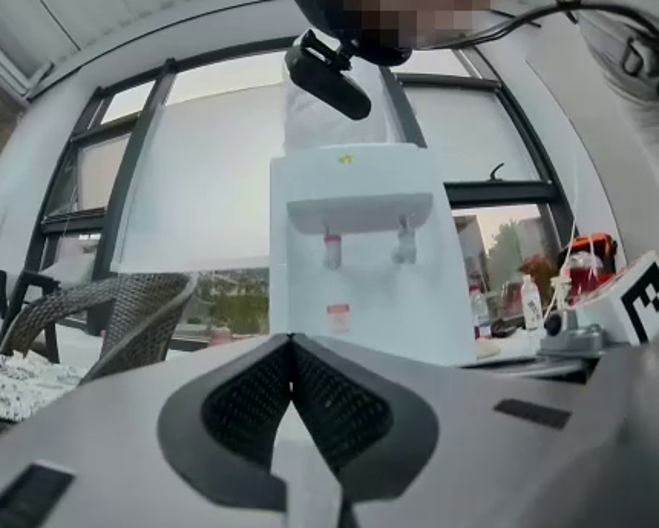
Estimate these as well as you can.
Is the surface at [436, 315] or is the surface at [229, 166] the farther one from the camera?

the surface at [229, 166]

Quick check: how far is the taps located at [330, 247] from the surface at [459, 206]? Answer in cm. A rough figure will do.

~102 cm

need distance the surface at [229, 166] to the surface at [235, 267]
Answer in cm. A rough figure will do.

~56 cm

